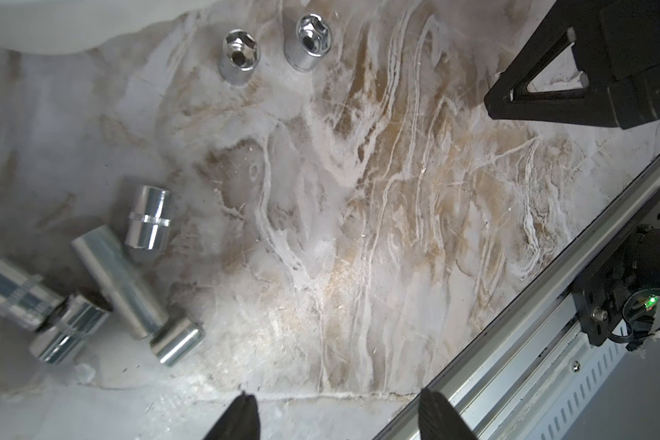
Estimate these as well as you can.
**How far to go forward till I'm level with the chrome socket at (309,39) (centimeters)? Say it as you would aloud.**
Thirteen centimetres

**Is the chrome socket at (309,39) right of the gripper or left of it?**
Left

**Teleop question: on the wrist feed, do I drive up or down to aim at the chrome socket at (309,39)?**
Up

